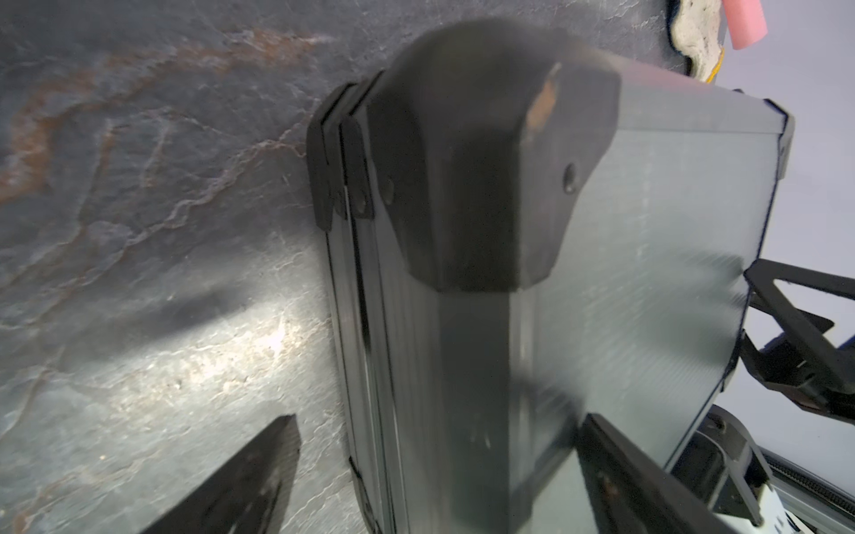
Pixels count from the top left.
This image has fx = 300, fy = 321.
To bring the jaws onto the dark grey case at x=571, y=138 vertically in the wrist view, the gripper should travel 8 centimetres up.
Lining my fingers up with the dark grey case at x=571, y=138 takes a sideways move of 3 centimetres right.
